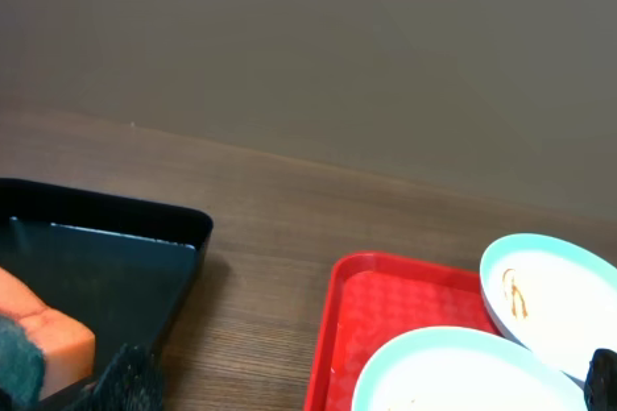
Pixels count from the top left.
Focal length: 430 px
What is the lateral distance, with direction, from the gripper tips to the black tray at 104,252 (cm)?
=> left 22 centimetres
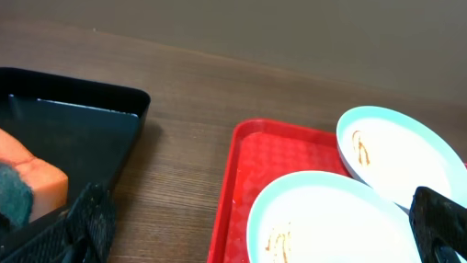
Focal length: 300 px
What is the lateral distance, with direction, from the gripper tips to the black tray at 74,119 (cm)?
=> left 22 centimetres
